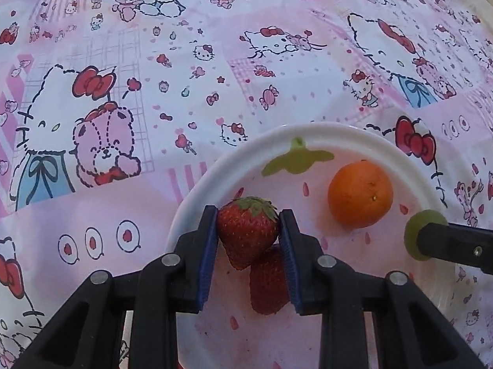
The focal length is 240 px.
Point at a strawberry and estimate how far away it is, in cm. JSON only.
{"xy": [249, 220], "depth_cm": 10.9}
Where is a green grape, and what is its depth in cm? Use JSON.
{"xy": [427, 216], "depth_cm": 11.3}
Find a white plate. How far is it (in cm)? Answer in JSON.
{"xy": [249, 359], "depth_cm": 10.3}
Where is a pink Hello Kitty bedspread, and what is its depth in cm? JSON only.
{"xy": [122, 66], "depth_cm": 16.9}
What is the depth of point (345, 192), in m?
0.132
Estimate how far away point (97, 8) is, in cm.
19.9
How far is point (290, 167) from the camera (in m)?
0.153
